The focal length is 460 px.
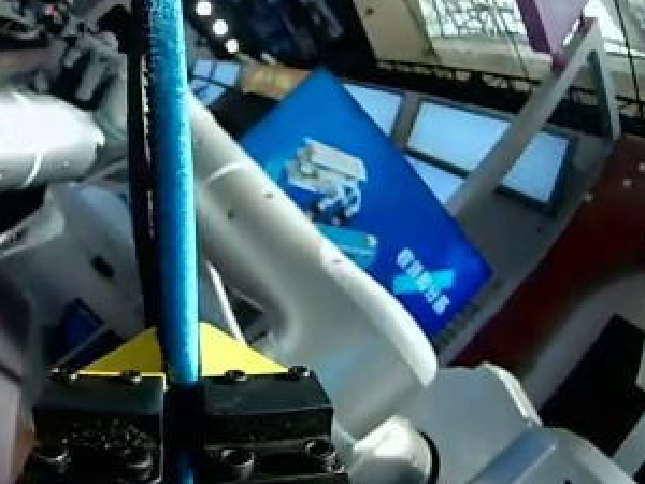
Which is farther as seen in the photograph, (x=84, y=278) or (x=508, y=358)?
(x=84, y=278)

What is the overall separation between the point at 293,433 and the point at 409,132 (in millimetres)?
3677

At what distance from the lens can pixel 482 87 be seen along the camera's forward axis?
4.453m

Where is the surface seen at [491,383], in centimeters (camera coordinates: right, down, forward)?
(21.7, 18.0, 52.4)

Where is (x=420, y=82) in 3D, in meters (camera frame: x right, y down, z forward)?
(1.225, -1.784, 5.082)

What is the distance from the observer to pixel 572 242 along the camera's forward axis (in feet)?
7.722

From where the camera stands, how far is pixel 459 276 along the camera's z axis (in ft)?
5.472

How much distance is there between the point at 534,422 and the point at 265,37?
549.4 cm

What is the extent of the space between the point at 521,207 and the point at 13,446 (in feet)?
9.182

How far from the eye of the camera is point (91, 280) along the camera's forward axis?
3077mm

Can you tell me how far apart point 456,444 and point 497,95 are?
14.405ft

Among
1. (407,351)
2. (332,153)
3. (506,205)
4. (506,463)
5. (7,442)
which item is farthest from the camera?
(506,205)

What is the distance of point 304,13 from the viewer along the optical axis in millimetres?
5200

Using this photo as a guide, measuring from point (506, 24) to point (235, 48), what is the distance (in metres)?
3.234

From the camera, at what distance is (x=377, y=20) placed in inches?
203.49

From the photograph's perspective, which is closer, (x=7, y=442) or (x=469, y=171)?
(x=7, y=442)

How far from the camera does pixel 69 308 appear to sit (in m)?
2.365

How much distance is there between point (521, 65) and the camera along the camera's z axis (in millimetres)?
4096

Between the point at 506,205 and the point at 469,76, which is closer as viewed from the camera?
the point at 506,205

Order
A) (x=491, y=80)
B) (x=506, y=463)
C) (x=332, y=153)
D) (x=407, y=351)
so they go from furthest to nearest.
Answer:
1. (x=491, y=80)
2. (x=332, y=153)
3. (x=506, y=463)
4. (x=407, y=351)

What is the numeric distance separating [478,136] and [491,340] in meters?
1.525

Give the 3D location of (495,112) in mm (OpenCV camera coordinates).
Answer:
(1346, -874, 3169)

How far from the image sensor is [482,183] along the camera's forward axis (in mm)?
1987
